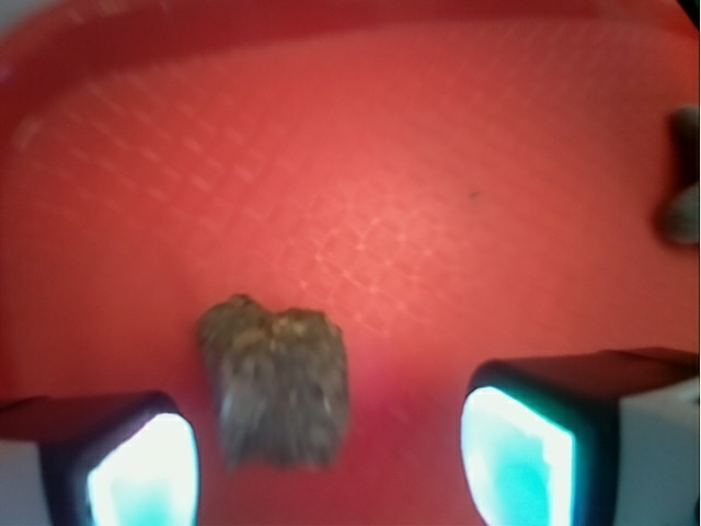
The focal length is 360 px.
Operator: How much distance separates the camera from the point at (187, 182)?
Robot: 0.106 metres
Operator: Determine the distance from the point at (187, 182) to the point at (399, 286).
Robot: 0.071 metres
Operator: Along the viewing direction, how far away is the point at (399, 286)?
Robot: 0.113 metres
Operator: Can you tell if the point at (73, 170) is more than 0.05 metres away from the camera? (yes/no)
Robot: Yes
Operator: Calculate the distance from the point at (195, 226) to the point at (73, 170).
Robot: 0.040 metres
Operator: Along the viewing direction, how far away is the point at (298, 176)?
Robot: 0.111 metres
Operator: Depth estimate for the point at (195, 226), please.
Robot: 0.106 metres
